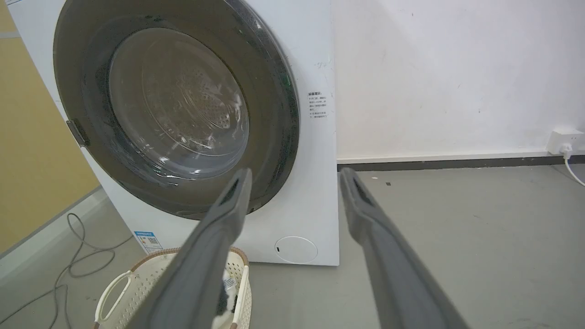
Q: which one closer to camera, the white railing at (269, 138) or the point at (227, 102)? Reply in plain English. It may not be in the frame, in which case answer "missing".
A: missing
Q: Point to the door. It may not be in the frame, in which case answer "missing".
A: (273, 109)
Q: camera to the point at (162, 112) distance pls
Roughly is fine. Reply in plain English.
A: The range from the camera to the point at (162, 112) is 498 mm.
